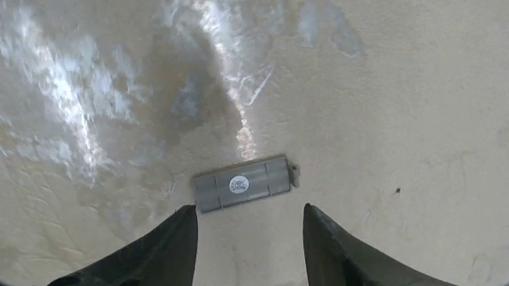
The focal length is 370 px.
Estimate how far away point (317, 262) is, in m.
0.105
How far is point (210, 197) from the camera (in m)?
0.207
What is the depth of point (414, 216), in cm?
25.2
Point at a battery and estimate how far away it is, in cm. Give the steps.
Location: (224, 188)
Edge pixels: (194, 195), (298, 169)
Apparent span = √((298 - 194)² + (195 - 169)²) = 107 px
Physical span ≈ 6.1 cm
Depth = focal length × physical span / apparent span = 370 × 6.1 / 107 = 21.1 cm
